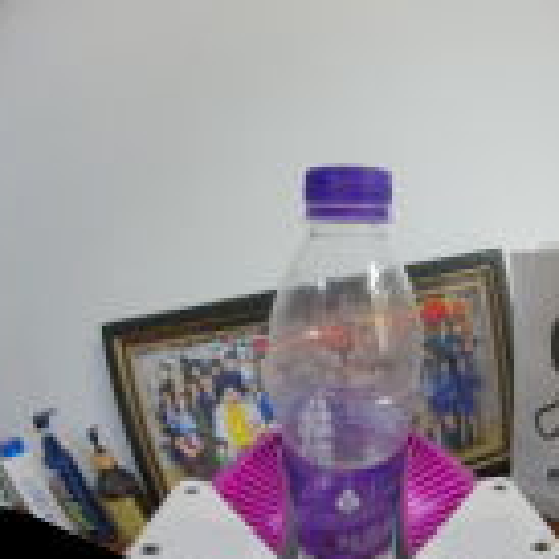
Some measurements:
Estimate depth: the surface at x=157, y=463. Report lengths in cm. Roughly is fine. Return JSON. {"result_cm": 49}
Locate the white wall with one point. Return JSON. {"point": [336, 42]}
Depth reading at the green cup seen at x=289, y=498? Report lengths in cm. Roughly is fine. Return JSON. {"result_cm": null}
